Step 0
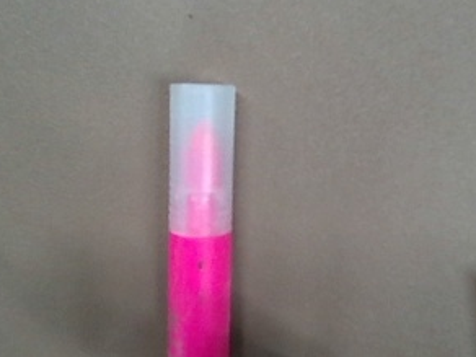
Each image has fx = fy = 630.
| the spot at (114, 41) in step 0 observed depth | 15.3cm |
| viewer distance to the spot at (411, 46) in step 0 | 14.9cm |
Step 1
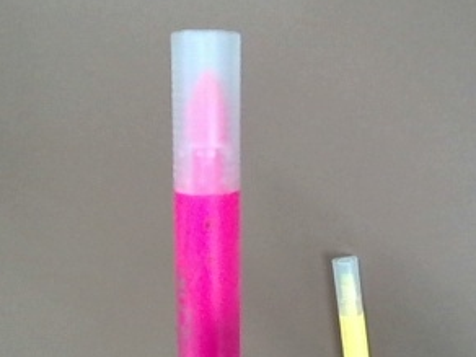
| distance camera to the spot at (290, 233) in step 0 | 15.7cm |
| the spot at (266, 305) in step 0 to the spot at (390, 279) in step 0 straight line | 3.2cm |
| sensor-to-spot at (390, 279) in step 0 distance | 15.7cm |
